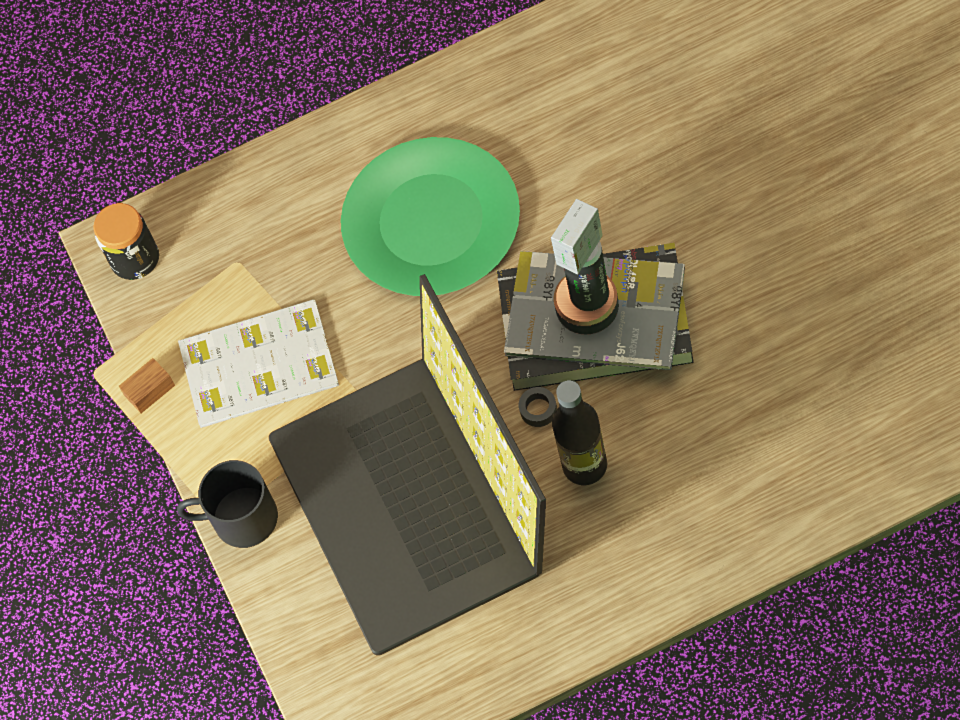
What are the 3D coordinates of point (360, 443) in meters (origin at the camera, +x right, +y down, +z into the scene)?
(-0.160, 0.112, 3.479)

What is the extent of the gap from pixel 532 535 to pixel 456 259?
18.76 inches

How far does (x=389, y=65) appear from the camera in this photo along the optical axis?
481.5 centimetres

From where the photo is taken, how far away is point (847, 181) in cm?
357.3

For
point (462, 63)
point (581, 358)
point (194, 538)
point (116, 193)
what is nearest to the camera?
point (581, 358)

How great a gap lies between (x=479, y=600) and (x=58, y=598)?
129.4 centimetres

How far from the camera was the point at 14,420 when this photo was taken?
4.59m

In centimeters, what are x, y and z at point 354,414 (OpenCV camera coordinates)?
(-16.9, 7.3, 350.0)

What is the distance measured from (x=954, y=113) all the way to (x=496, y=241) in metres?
0.66

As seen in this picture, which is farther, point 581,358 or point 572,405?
point 581,358

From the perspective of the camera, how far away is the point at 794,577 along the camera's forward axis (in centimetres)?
334.3

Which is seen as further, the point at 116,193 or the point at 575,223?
the point at 116,193

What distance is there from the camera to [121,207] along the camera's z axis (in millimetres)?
3575

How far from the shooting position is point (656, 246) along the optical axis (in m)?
3.53

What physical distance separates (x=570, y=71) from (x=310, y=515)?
75.6 cm

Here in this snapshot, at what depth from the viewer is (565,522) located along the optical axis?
340.8cm

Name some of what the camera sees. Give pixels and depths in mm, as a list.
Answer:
- book [616, 344]: 3457 mm
- bottle [578, 436]: 3295 mm

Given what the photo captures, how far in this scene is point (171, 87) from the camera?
4.85m
